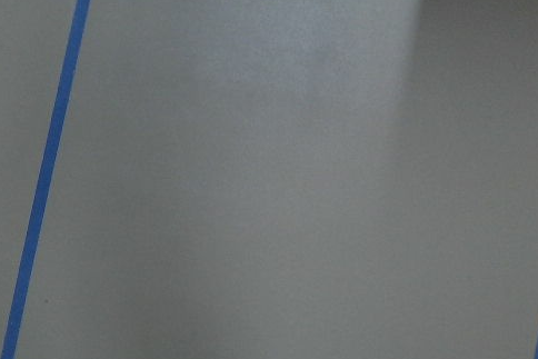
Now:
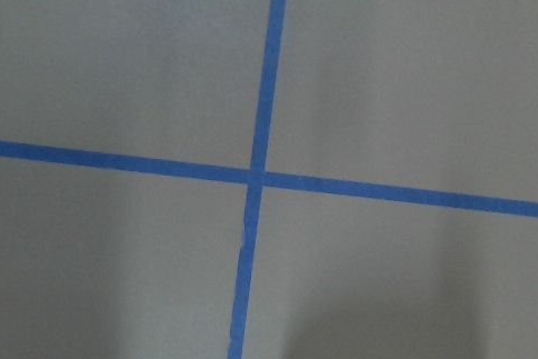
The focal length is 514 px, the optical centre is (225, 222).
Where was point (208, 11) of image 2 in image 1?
[490, 328]
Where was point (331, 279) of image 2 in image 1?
out of view
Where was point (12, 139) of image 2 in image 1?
out of view
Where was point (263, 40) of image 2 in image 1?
[535, 354]
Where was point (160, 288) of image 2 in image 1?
out of view
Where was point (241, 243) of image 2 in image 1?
out of view
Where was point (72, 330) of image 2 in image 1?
out of view
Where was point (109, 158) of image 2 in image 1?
out of view
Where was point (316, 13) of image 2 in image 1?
out of view
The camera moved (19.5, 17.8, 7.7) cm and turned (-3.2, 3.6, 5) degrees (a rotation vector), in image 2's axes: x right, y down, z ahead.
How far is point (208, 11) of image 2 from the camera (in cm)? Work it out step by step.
In image 1: (490, 328)
Lens distortion: small
With the camera's turn undone = (490, 328) rotated by (3.2, -3.6, -5) degrees = (455, 275)
Parallax in y = 275 − 11 = 264 px
Pixels from centre = 275 − 222 = 53 px
Depth = (focal length × move down − pixels from centre × move ahead) / parallax = (514 × 17.8 − 53 × 7.7) / 264 = (9149.2 − 408.1) / 264 = 8741.1 / 264 = 33.1 cm
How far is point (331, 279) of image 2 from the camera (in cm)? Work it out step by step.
In image 1: out of view, so can't triangulate
Depth by eye ≈ 34.7 cm
